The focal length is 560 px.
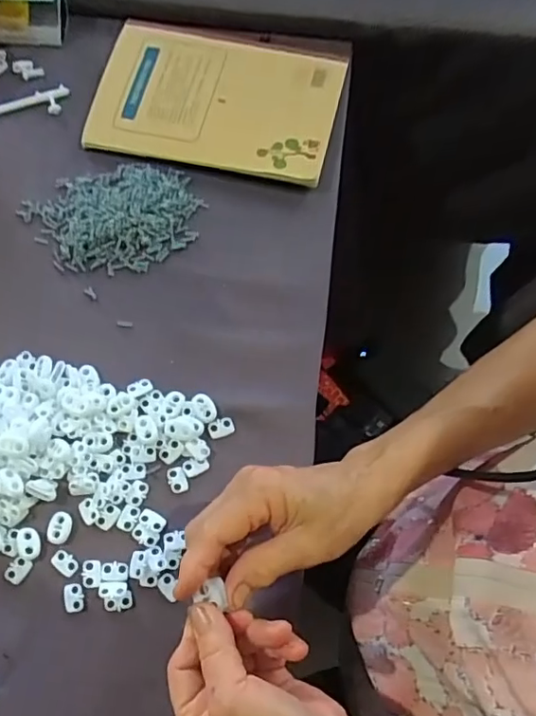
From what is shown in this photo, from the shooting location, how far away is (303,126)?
1.772 ft

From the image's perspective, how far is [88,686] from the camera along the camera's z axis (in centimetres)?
31.1

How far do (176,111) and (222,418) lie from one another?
0.30m

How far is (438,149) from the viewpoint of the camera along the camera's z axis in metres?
0.71

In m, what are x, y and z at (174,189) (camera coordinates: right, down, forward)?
(-0.087, -0.130, 0.506)

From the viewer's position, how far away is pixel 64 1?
59.1 cm

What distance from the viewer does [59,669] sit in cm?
31.4

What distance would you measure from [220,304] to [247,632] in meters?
0.26

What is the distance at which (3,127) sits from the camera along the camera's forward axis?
535mm

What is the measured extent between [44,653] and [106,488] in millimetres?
117

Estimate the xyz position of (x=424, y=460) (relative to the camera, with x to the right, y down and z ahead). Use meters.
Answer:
(0.086, 0.066, 0.334)

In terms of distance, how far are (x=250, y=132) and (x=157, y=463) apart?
0.988ft

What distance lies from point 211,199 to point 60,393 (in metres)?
0.21

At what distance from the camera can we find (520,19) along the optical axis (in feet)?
2.08

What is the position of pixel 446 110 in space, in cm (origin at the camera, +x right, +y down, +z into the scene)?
(17.0, -23.4, 67.2)

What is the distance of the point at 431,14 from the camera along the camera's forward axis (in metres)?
0.65

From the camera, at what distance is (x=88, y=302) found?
0.45 metres

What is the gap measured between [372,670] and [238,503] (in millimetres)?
170
